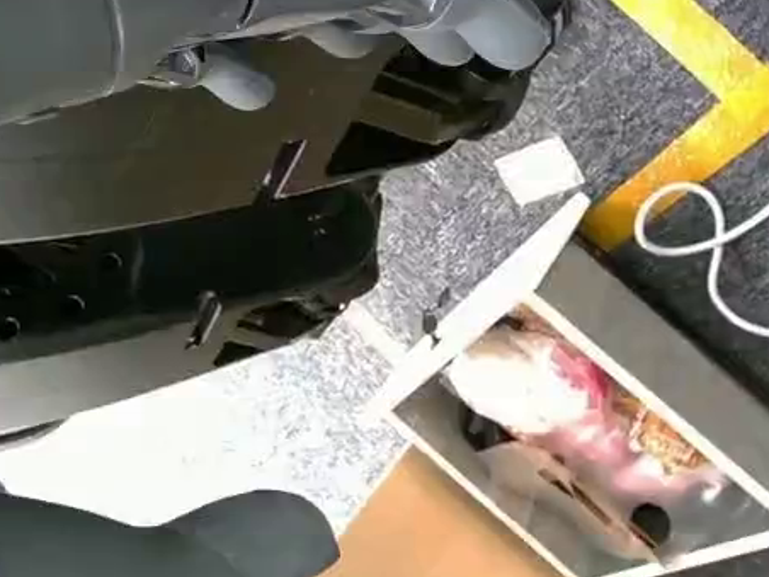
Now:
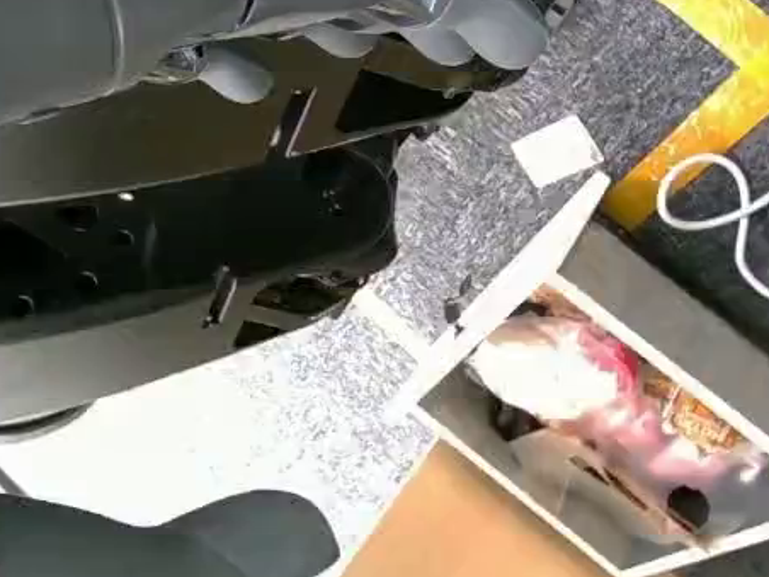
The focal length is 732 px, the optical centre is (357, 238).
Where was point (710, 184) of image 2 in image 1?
[686, 212]
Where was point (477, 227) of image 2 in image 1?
[458, 239]
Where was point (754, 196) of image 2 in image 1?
[729, 226]
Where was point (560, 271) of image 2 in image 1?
[538, 290]
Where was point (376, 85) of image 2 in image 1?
[366, 136]
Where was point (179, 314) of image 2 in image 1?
[162, 336]
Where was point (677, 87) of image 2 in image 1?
[660, 116]
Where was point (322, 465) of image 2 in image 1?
[294, 463]
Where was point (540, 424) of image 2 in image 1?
[510, 436]
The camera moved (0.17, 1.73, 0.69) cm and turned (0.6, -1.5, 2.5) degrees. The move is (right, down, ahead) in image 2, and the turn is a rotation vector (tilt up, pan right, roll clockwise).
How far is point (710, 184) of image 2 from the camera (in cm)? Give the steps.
Same point in image 1: (686, 212)
Lens distortion: small
With the camera's turn undone = (686, 212) rotated by (-0.6, 1.5, -2.5) degrees = (708, 204)
Disparity in y = 204 - 184 = 20 px
Pixels from centre = 204 - 238 = -34 px
Depth = (focal length · move down - pixels from centre · move ahead) / disparity = (732 · 1.73 - (-34) · 0.69) / 20 = (1266.36 - (-23.46)) / 20 = 1289.82 / 20 = 64.5 cm
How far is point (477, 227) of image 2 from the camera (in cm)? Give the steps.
Same point in image 1: (458, 239)
Lens distortion: small
With the camera's turn undone = (458, 239) rotated by (-0.6, 1.5, -2.5) degrees = (478, 242)
Disparity in y = 242 - 227 = 15 px
Pixels from centre = 242 - 238 = 4 px
Depth = (focal length · move down - pixels from centre · move ahead) / disparity = (732 · 1.73 - 4 · 0.69) / 15 = (1266.36 - 2.76) / 15 = 1263.6 / 15 = 84.2 cm
